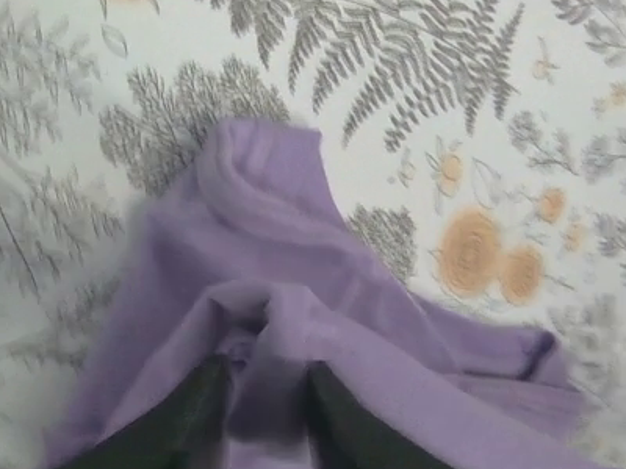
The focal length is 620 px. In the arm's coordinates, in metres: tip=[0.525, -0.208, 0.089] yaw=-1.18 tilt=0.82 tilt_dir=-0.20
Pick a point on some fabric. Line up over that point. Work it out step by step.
Fabric: at (2, 82)
Where the gripper would land: (263, 372)
Gap right in the image ≈ -0.043 m
Gap up in the image ≈ 0.073 m
Image right, in the arm's axes = (cos(yaw), sin(yaw)) = (cos(-1.18), sin(-1.18)) = (0.381, -0.925)
Image up, in the arm's axes = (-sin(yaw), cos(yaw)) = (0.925, 0.381)
Move = gap right × image right + gap up × image up = -0.043 × (0.381, -0.925) + 0.073 × (0.925, 0.381) = (0.051, 0.068) m
New position = tip + move = (0.525, -0.208) + (0.051, 0.068) = (0.576, -0.140) m
Distance to move = √(0.051² + 0.068²) = 0.085 m
Lined up already (within 0.02 m)? 0.085 ≥ 0.02, so no
